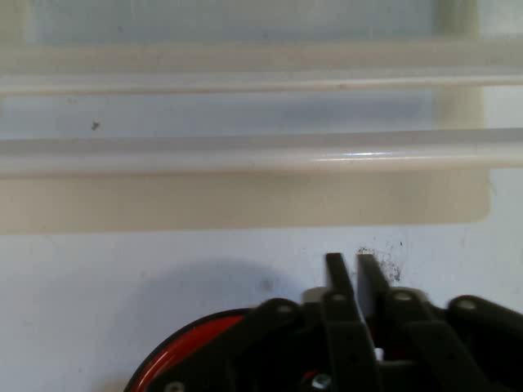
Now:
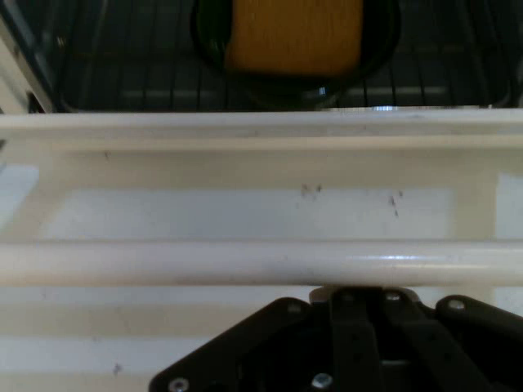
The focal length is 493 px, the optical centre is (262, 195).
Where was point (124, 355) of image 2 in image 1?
[102, 113]
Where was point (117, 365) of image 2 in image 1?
[95, 121]
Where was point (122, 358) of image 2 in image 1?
[100, 116]
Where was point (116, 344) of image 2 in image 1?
[92, 103]
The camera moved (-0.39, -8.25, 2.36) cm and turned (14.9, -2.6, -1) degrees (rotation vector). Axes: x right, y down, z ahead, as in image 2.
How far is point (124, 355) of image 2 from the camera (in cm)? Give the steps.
Match in image 1: (102, 113)
Lens distortion: small
Without the rotation = (102, 113) rotated by (-14.9, 2.6, 1) degrees = (128, 240)
Parallax in y = 240 − 355 = -115 px
Pixels from centre = 240 − 195 = 45 px
Depth = (focal length × move down − pixels from centre × move ahead) ÷ parallax = (493 × (-8.25) − 45 × 2.36) ÷ (-115) = (-4067.25 − 106.2) ÷ (-115) = -4173.45 ÷ (-115) = 36.3 cm
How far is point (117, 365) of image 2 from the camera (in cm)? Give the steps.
Match in image 1: (95, 121)
Lens distortion: small
Without the rotation = (95, 121) rotated by (-14.9, 2.6, 1) degrees = (121, 247)
Parallax in y = 247 − 365 = -118 px
Pixels from centre = 247 − 195 = 52 px
Depth = (focal length × move down − pixels from centre × move ahead) ÷ parallax = (493 × (-8.25) − 52 × 2.36) ÷ (-118) = (-4067.25 − 122.72) ÷ (-118) = -4189.97 ÷ (-118) = 35.5 cm
